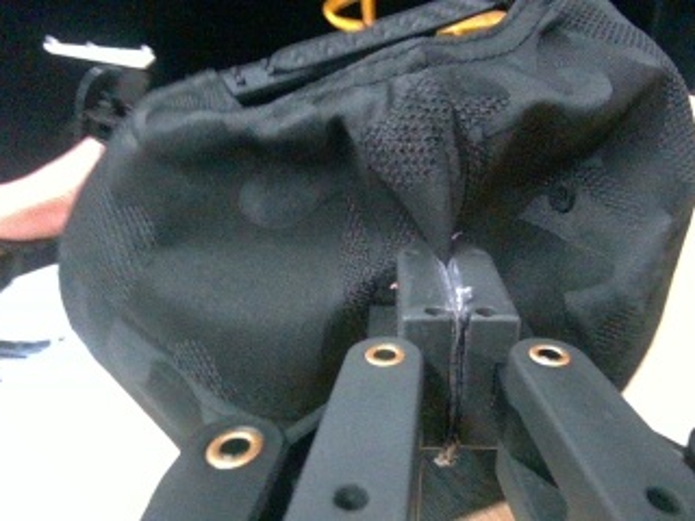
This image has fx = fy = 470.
Quick one: depth of the spot at [363, 278]?
The spot at [363, 278] sits about 125 millimetres away.
Give me the depth of the spot at [444, 200].
That's 111 millimetres.
From the cap located at [368, 205], how far is the spot at [272, 350]?
46 millimetres or so.
Estimate how far from the lens the cap located at [368, 205] is.
125 millimetres from the camera.
How far back from the lens is the spot at [335, 296]?
Maybe 126 millimetres.
What depth would a depth sensor at the camera report for the spot at [272, 350]?
129 millimetres, roughly.
